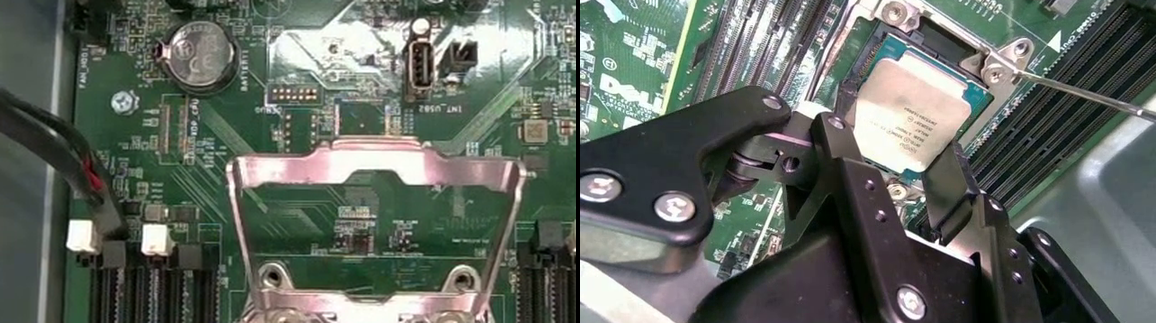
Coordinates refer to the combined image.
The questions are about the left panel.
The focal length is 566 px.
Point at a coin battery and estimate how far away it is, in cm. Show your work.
Position in the image: (201, 53)
Endpoints: (174, 30), (227, 83)
Size in pixels = sqrt((227 - 174)^2 + (83 - 30)^2) = 75 px
Real size: about 2.3 cm
Distance = focal length * real size / size in pixels = 566 * 2.3 / 75 = 17.4 cm
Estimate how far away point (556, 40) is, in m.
0.170
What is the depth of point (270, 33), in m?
0.173
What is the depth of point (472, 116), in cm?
16.9
